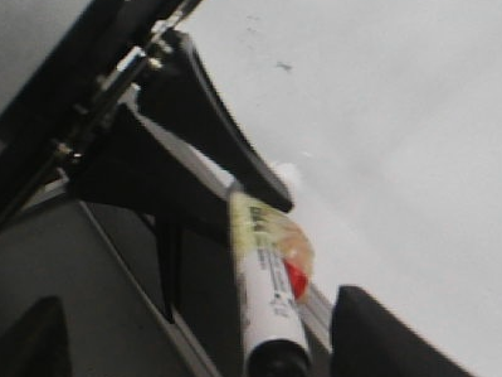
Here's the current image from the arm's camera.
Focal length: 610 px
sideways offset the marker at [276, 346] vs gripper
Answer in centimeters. right: 1.7
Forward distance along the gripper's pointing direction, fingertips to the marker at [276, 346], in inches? 0.9
